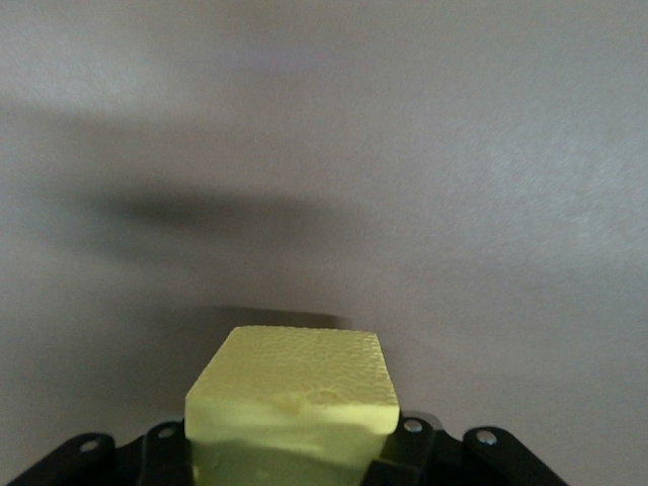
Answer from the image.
Question: Give the depth of the point at (135, 232) relative to the camera. [centimetres]
Answer: 19.2

Question: I'm wondering how far the point at (605, 413) is from the point at (115, 176). [centimetres]
Answer: 25.9

Question: how far apart the point at (15, 350) and the point at (251, 23)
[centimetres]
Answer: 20.7

Question: Is the point at (15, 350) less than 10 cm away from where the picture was taken?
Answer: no

